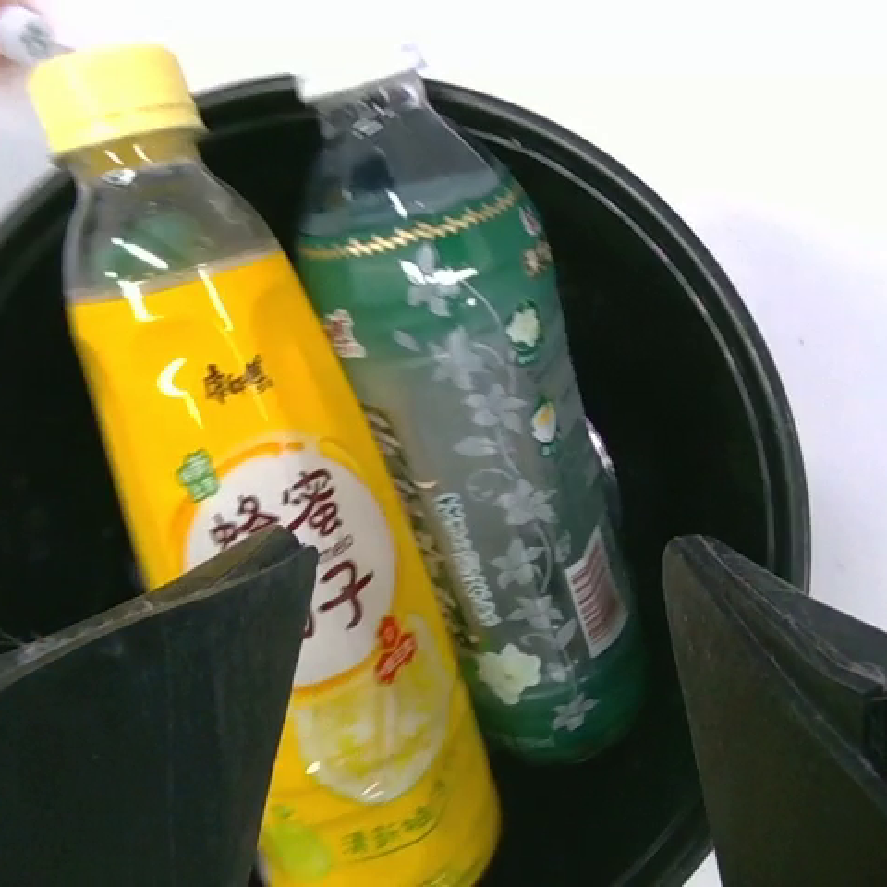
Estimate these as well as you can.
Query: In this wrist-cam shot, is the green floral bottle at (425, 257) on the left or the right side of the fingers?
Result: left
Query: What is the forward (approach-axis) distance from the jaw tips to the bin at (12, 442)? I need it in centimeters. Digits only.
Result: 6.3
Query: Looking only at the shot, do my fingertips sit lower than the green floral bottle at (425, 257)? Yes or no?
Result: Yes.
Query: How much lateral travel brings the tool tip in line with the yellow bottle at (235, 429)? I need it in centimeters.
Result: left: 5.9
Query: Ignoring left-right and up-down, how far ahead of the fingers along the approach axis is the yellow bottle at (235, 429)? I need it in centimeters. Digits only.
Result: 3.9
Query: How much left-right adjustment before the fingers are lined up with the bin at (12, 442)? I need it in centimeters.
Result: left: 13.8
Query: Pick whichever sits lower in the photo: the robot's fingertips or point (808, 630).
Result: Point (808, 630).
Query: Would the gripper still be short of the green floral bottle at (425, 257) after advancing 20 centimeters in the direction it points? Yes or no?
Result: No.
